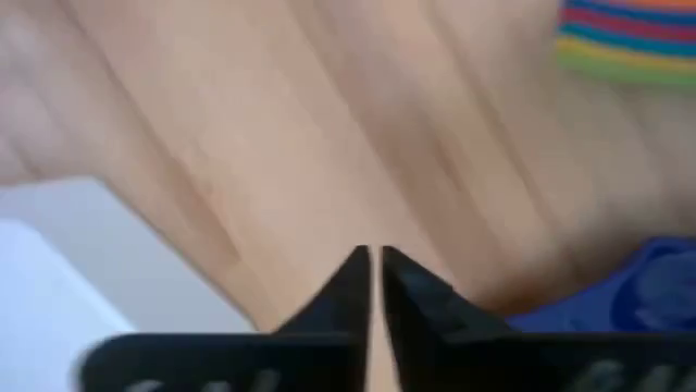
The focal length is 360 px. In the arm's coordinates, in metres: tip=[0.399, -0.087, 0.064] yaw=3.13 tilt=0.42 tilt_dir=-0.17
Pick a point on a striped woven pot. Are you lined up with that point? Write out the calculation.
Striped woven pot: at (630, 39)
Spot straight below the gripper: (421, 202)
Gap right in the picture ≈ 0.065 m
Gap up in the picture ≈ 0.066 m
Picture right, in the arm's axes = (cos(yaw), sin(yaw)) = (cos(3.13), sin(3.13)) = (-1.000, 0.012)
Picture up, in the arm's axes = (-sin(yaw), cos(yaw)) = (-0.012, -1.000)
Move = gap right × picture right + gap up × picture up = 0.065 × (-1.000, 0.012) + 0.066 × (-0.012, -1.000) = (-0.066, -0.065) m
Target = tip + move = (0.399, -0.087) + (-0.066, -0.065) = (0.333, -0.152) m
Distance to move = √((-0.066)² + (-0.065)²) = 0.093 m
Lined up (within 0.02 m)? 0.093 ≥ 0.02, so no
